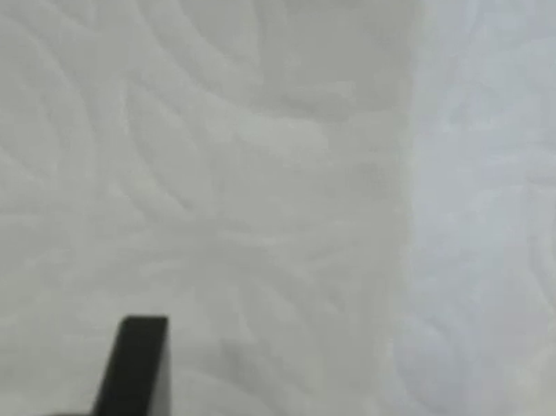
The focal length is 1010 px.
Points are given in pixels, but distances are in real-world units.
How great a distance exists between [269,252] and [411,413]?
0.138 ft

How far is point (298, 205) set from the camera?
0.592 ft

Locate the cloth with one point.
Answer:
(213, 83)

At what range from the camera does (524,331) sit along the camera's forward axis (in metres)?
0.19

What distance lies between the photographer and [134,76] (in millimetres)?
173

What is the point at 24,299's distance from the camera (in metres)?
0.18

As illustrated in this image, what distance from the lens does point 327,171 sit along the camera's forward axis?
7.08 inches

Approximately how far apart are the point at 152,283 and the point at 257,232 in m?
0.02

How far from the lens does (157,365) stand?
0.452ft

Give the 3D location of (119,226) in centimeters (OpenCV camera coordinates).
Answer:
(-2.8, 0.3, 17.7)

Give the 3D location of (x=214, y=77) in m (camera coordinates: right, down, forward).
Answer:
(-0.011, -0.022, 0.174)

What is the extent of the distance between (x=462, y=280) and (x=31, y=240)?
0.08m

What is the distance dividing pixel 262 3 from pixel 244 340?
0.197ft

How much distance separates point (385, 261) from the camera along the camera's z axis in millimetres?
184

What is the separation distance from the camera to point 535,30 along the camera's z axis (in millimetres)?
180
